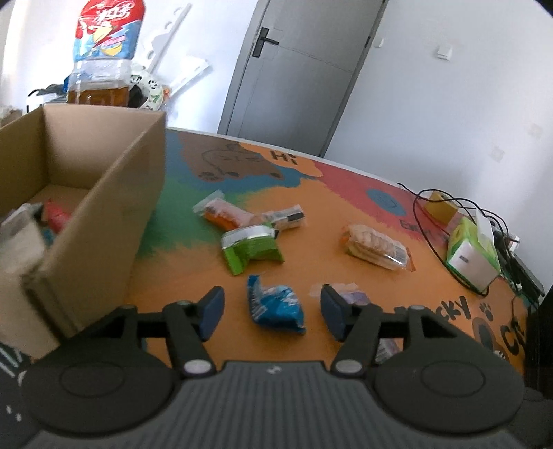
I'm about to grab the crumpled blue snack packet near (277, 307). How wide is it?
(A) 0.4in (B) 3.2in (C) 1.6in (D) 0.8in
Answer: (C) 1.6in
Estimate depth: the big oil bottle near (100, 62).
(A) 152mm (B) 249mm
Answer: (B) 249mm
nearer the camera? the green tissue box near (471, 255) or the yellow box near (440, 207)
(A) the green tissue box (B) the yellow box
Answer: (A) the green tissue box
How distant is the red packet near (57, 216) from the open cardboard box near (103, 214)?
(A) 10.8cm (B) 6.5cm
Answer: (B) 6.5cm
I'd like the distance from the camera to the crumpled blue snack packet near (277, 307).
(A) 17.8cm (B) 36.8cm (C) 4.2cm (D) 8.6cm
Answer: (A) 17.8cm
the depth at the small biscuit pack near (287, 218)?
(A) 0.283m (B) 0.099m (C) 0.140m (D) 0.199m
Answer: (A) 0.283m
